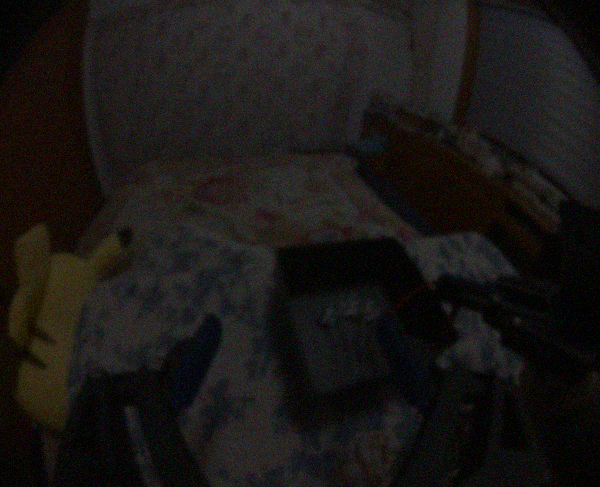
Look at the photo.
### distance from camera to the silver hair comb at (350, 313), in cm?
21.8 cm

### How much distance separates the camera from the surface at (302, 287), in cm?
23.3 cm

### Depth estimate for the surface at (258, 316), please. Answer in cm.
21.6 cm

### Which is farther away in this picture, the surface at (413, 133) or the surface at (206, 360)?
the surface at (413, 133)

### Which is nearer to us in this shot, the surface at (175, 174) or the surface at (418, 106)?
the surface at (175, 174)

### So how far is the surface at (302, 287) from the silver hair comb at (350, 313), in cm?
5.5 cm

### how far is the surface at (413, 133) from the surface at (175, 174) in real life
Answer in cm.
161.7 cm

